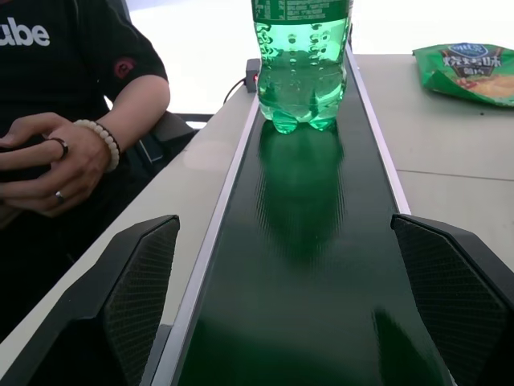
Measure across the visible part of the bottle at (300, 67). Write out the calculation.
Real size ≈ 5.9 cm
Edges: (261, 67), (343, 67)
Apparent size = 343 - 261 = 82 px
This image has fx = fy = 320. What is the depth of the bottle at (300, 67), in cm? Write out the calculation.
Depth = focal length · real size / apparent size = 320 · 5.9 / 82 = 23.0 cm
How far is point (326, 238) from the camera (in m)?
0.137
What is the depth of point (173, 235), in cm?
9.8
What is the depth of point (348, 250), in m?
0.129
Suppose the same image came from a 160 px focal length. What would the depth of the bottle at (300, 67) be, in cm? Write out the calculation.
Depth = focal length · real size / apparent size = 160 · 5.9 / 82 = 11.5 cm
